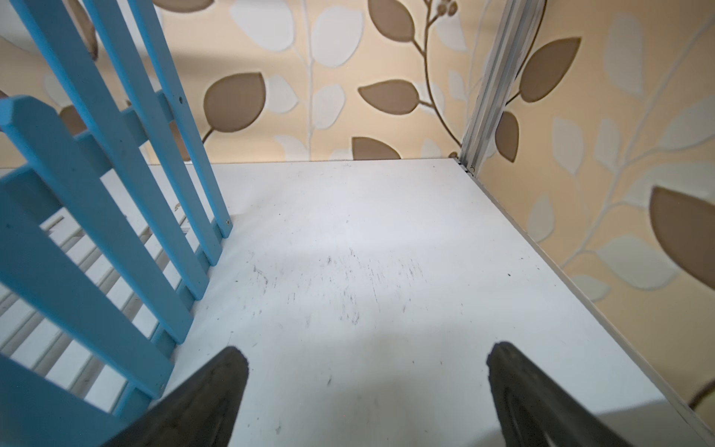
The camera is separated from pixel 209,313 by 21.9 cm.
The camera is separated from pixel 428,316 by 23.4 cm.
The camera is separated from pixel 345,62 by 39.0 cm.
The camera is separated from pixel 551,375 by 20.3 cm.
